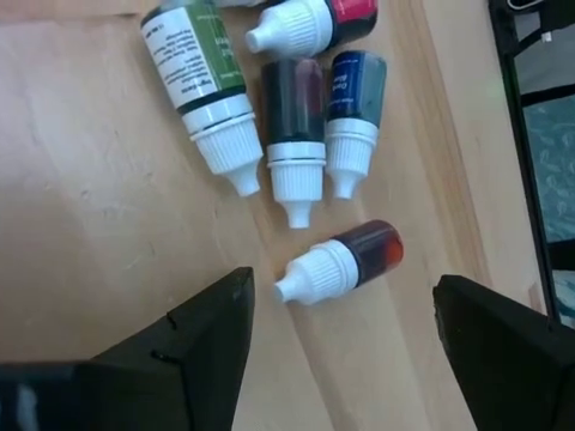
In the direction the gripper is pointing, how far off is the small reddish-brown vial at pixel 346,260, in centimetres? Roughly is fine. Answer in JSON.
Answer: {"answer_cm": 1}
